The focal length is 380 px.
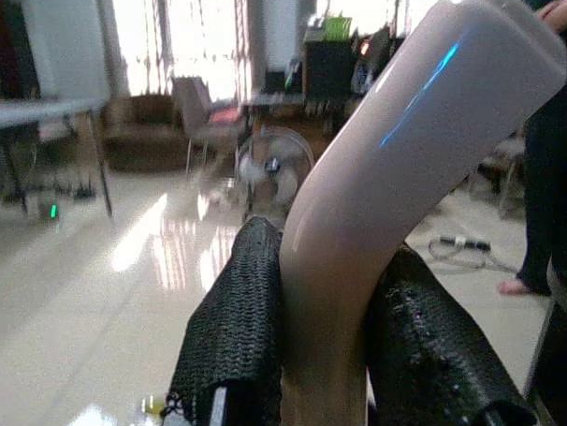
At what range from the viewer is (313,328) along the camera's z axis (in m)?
0.075

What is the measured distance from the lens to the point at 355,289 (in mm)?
70

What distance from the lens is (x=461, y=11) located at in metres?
0.063

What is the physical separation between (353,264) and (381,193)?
1.4 centimetres

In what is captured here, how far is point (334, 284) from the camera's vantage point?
0.070 meters

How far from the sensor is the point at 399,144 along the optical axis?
0.065m

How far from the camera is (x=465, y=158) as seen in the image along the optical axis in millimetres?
66

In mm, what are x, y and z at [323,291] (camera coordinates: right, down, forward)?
(7, 15, 71)

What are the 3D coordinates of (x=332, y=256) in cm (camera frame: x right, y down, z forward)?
(0.9, 0.8, 6.8)

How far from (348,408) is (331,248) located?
0.134 ft

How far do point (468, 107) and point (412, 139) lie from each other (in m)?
0.011

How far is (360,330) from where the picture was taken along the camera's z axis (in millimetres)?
75

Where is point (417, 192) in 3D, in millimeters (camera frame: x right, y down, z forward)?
(24, -4, 67)

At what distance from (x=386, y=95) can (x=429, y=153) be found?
0.042 ft

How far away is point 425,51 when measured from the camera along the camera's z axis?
65 mm

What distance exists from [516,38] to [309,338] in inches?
2.53

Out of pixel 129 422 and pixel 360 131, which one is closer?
pixel 360 131

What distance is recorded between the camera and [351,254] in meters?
0.068

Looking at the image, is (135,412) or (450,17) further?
(135,412)

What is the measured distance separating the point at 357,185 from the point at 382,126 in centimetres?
1.1
